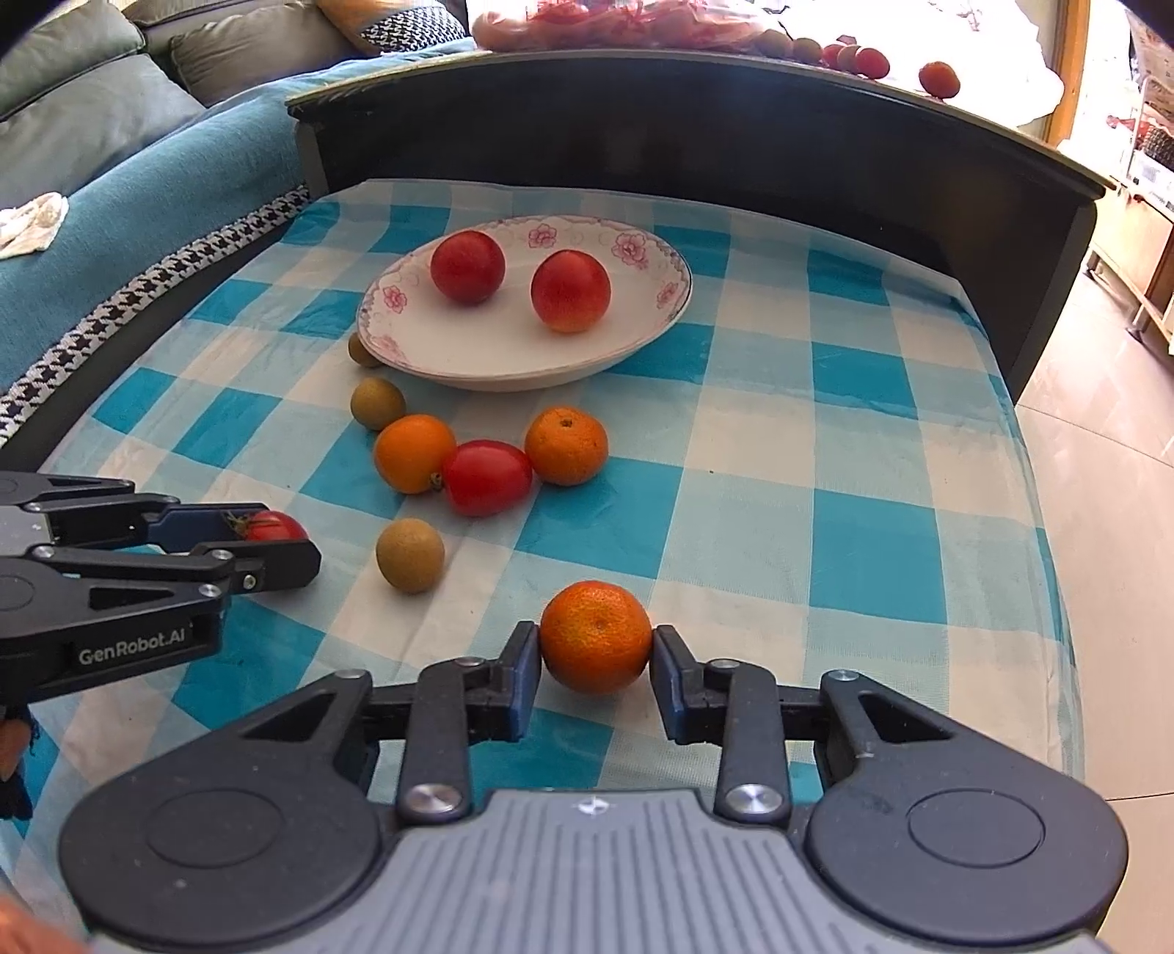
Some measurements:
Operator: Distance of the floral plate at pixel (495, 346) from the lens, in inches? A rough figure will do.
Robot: It's roughly 11 inches from the lens.
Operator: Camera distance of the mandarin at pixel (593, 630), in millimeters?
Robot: 132 millimeters from the camera.
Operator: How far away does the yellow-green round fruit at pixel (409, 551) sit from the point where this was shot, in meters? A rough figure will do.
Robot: I'd say 0.19 meters.
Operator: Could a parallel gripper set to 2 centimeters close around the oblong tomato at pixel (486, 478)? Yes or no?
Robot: No
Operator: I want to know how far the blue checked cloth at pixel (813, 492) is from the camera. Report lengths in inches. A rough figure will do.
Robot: That's 8 inches.
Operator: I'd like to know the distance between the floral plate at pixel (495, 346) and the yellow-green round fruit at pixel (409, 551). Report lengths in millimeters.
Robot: Around 141 millimeters.
